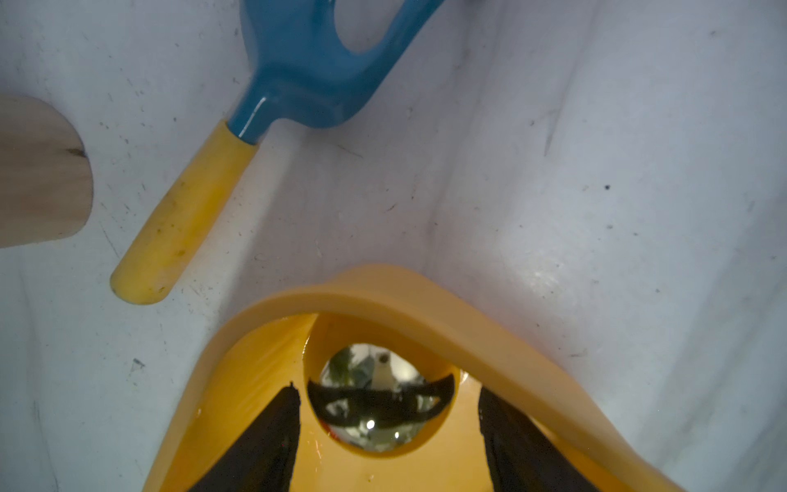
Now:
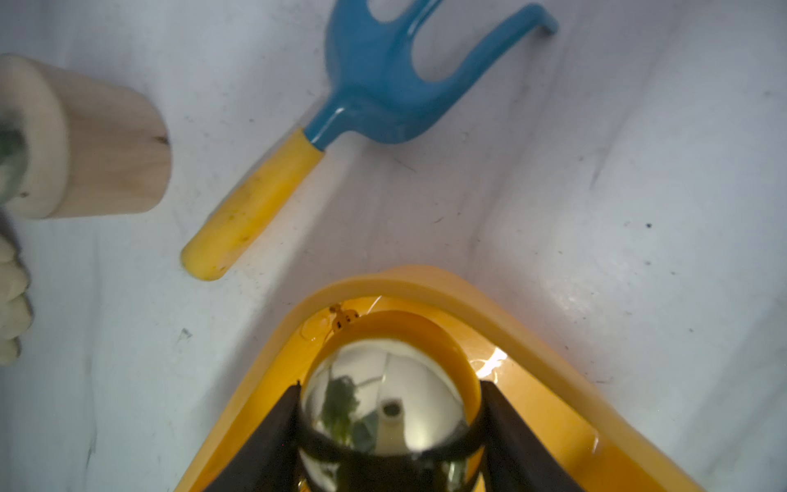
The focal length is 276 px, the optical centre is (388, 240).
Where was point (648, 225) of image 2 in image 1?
[607, 187]
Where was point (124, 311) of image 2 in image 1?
[66, 349]
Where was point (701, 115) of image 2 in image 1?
[649, 63]
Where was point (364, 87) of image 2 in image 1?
[286, 66]
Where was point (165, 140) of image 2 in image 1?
[80, 152]
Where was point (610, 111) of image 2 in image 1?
[557, 68]
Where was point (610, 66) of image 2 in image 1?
[553, 18]
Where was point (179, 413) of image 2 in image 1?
[144, 449]
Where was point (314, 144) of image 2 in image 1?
[241, 138]
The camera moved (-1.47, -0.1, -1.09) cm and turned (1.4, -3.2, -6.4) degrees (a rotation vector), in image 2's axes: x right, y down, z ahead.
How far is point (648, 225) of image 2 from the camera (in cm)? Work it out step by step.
Match in image 1: (607, 187)
Lens distortion: small
With the camera's turn undone = (607, 187) rotated by (-1.4, 3.2, 6.4) degrees = (637, 218)
Shift in x = 637 − 648 = -11 px
Pixels from centre = 637 − 388 = 249 px
Depth = (focal length × move right − pixels from centre × move ahead) / shift = (276 × (-1.47) − 249 × (-1.09)) / (-11) = (-405.72 − (-271.41)) / (-11) = -134.31 / (-11) = 12.2 cm
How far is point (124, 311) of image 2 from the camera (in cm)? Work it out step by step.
Match in image 1: (66, 349)
Lens distortion: small
With the camera's turn undone = (66, 349) rotated by (-1.4, 3.2, 6.4) degrees = (88, 316)
Shift in x = 88 − 124 = -36 px
Pixels from centre = 88 − 388 = -300 px
Depth = (focal length × move right − pixels from centre × move ahead) / shift = (276 × (-1.47) − (-300) × (-1.09)) / (-36) = (-405.72 − 327) / (-36) = -732.72 / (-36) = 20.4 cm
